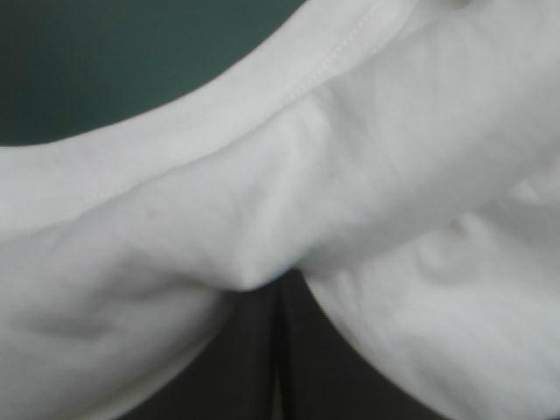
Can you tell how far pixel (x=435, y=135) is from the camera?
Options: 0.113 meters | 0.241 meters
0.113 meters
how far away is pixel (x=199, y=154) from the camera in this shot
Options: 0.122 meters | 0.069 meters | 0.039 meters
0.122 meters
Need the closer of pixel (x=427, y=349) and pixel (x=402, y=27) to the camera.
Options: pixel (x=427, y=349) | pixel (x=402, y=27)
pixel (x=427, y=349)
